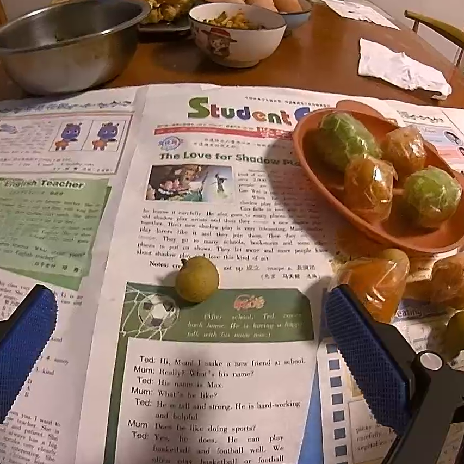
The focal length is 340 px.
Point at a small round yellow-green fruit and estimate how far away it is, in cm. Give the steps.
Location: (196, 282)
Opposite edges: (197, 256), (197, 302)
Size in pixels = 302 - 256 = 46 px
True size ~ 2.4 cm
Distance from the camera = focal length * true size / size in pixels = 340 * 2.4 / 46 = 17.7 cm
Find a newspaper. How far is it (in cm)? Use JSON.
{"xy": [163, 427], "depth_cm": 12.8}
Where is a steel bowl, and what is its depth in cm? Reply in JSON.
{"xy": [73, 46], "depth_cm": 26.2}
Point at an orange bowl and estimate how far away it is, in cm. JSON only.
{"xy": [450, 230], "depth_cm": 18.6}
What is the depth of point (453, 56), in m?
1.241
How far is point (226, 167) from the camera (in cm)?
24.2
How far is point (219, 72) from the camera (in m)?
0.357
